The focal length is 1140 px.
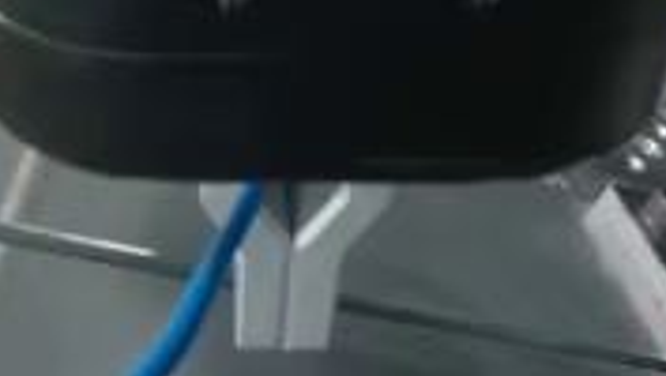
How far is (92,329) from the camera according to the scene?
150 mm

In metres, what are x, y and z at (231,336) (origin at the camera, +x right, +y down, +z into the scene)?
(-0.014, 0.021, 0.162)

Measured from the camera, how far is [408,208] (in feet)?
0.71

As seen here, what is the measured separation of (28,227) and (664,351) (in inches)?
4.79

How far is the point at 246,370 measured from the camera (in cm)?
15.9

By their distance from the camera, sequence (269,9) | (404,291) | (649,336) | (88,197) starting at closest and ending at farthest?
(269,9)
(88,197)
(404,291)
(649,336)

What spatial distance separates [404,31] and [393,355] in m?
0.10

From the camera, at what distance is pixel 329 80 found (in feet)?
0.28

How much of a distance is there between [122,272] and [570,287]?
94 millimetres

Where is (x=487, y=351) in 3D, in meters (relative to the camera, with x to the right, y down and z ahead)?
(0.025, 0.027, 0.191)

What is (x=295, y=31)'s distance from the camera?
3.26 inches

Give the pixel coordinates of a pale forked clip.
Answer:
(291, 276)

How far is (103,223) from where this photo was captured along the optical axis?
169 millimetres

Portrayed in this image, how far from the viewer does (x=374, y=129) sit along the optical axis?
0.09m

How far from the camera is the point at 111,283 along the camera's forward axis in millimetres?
159

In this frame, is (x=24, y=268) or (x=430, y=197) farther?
(x=430, y=197)

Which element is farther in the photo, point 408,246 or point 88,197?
point 408,246
